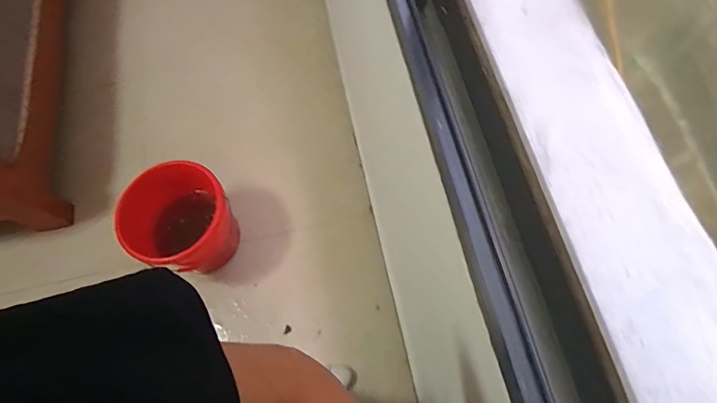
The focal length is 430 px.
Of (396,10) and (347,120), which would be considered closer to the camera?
(396,10)

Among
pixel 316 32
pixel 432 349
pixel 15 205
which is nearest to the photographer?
pixel 432 349

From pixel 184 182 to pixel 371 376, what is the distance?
793 mm

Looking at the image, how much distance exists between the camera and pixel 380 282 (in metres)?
1.342

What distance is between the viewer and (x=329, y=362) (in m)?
1.265

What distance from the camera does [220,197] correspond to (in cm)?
118.0

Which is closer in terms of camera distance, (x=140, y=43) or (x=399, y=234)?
(x=399, y=234)

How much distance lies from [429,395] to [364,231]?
0.512m

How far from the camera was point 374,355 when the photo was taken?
126.4 centimetres

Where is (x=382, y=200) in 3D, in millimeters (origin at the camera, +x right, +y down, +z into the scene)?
(79, -3, 1423)

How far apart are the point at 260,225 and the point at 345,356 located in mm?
506

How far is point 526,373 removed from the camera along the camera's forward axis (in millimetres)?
346

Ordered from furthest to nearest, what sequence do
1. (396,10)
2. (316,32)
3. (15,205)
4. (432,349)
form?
1. (316,32)
2. (15,205)
3. (432,349)
4. (396,10)

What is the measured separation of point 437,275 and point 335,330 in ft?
1.147

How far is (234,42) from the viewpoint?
1923 millimetres

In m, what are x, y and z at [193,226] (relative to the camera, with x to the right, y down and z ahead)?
(-0.522, 0.080, 1.375)

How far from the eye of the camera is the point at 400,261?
4.428 feet

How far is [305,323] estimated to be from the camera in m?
1.323

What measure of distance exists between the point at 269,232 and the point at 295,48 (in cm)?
82.5

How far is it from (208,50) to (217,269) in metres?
1.066

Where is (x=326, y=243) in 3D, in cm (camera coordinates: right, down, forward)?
(-10.4, 13.5, 140.5)

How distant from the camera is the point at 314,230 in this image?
1.426 m

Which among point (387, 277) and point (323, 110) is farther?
point (323, 110)
